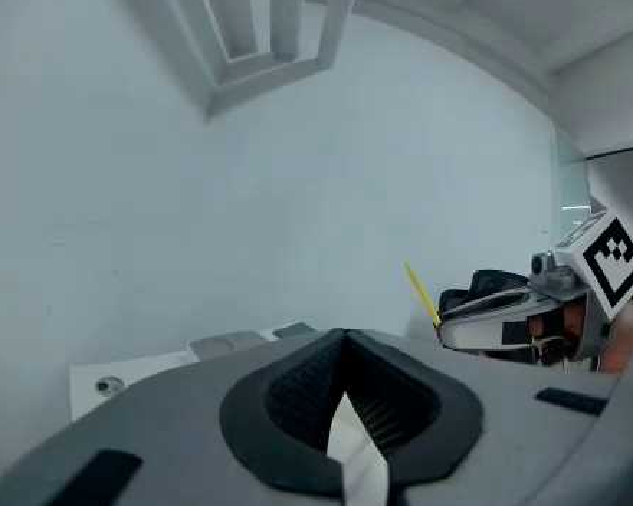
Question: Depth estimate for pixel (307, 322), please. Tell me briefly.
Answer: Maybe 987 millimetres.

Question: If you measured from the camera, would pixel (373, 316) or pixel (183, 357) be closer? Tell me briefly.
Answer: Pixel (183, 357) is closer to the camera.

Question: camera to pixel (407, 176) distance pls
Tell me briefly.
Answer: Maybe 973 millimetres.

